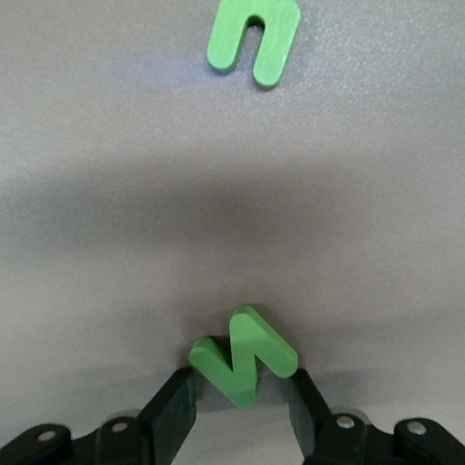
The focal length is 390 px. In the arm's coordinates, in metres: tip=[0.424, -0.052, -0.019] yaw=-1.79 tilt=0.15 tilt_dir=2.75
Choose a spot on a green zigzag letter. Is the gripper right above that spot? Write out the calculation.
Green zigzag letter: at (243, 358)
Where the gripper would land: (241, 385)
Error right in the image ≈ 0.003 m
Error up in the image ≈ 0.023 m
Image right, in the arm's axes = (cos(yaw), sin(yaw)) = (cos(-1.79), sin(-1.79)) = (-0.217, -0.976)
Image up, in the arm's axes = (-sin(yaw), cos(yaw)) = (0.976, -0.217)
Move = error right × image right + error up × image up = 0.003 × (-0.217, -0.976) + 0.023 × (0.976, -0.217) = (0.022, -0.008) m
Goal = tip + move = (0.424, -0.052) + (0.022, -0.008) = (0.446, -0.060) m
Length of the move = √(0.022² + (-0.008)²) = 0.023 m
Lined up (within 0.02 m)? 0.023 ≥ 0.02, so no
